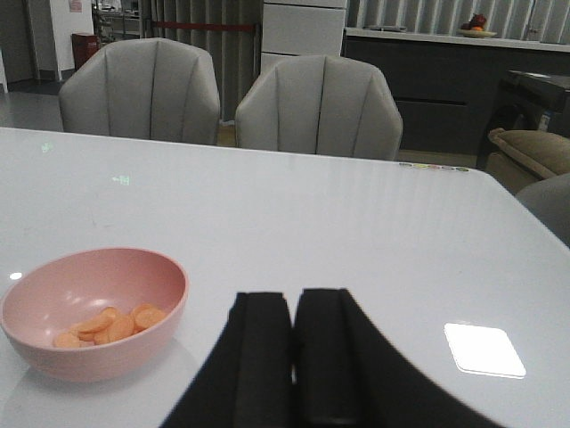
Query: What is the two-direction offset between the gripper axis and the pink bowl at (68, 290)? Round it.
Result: left: 19 centimetres, down: 13 centimetres
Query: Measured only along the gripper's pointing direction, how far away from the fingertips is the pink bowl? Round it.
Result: 23 centimetres
